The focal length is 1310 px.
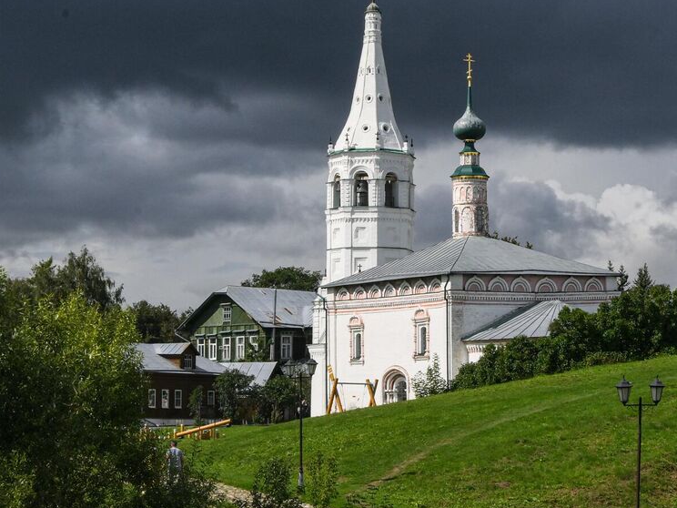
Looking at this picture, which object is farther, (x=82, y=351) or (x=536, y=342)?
(x=536, y=342)

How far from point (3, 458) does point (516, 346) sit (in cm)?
4021

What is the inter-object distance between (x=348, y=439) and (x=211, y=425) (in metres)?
13.3

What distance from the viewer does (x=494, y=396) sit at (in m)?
45.4

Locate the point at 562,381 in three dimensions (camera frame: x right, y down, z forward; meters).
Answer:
(8.22, 4.69, 47.40)

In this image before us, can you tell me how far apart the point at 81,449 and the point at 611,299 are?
42.8m

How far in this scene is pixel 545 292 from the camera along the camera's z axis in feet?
221

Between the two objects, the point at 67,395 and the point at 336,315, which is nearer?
the point at 67,395

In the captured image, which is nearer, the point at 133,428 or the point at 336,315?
the point at 133,428

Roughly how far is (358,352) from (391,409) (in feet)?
80.5

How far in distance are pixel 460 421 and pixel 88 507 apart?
19.9 m

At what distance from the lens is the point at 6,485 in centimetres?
2012

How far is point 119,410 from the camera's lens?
23160 mm

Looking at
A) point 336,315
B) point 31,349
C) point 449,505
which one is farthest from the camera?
point 336,315

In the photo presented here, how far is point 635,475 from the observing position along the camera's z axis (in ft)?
102

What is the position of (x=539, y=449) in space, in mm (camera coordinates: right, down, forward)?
(5357, 5219, 34502)

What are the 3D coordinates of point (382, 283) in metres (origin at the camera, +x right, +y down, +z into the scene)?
(2.39, 1.60, 70.31)

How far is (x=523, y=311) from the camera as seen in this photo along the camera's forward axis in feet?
216

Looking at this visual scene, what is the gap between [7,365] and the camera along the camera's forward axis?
16658 millimetres

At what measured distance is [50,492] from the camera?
71.9 ft

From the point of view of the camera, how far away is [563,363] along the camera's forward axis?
54.3m

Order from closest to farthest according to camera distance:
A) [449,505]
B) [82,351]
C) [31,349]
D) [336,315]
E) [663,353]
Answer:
[31,349], [82,351], [449,505], [663,353], [336,315]

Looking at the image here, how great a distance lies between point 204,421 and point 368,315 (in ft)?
34.3
